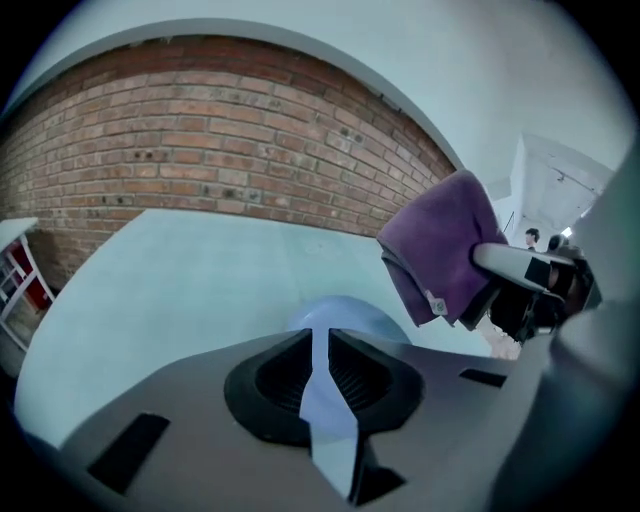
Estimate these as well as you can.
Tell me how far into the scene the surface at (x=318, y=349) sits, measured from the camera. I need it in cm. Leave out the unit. 23
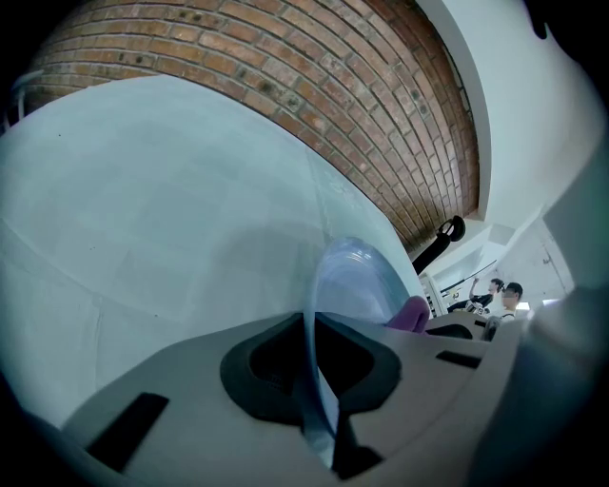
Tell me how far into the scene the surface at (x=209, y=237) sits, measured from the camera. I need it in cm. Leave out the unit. 10
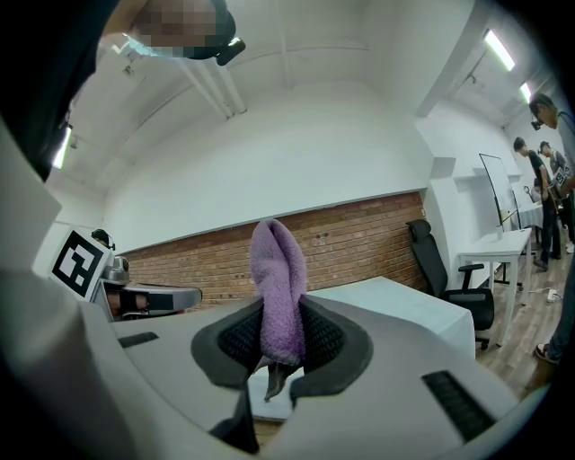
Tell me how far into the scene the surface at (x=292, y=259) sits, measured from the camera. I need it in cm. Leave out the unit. 11
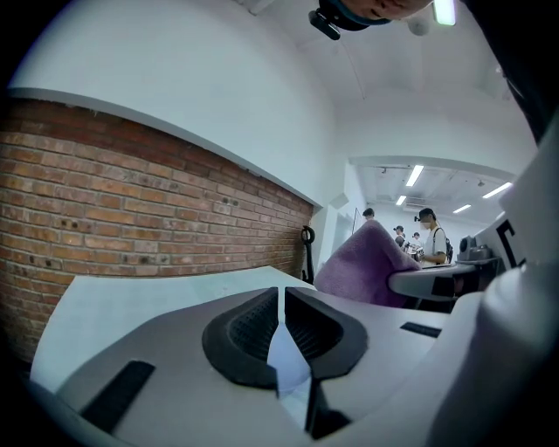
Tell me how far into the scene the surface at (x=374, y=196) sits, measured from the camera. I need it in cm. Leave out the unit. 425
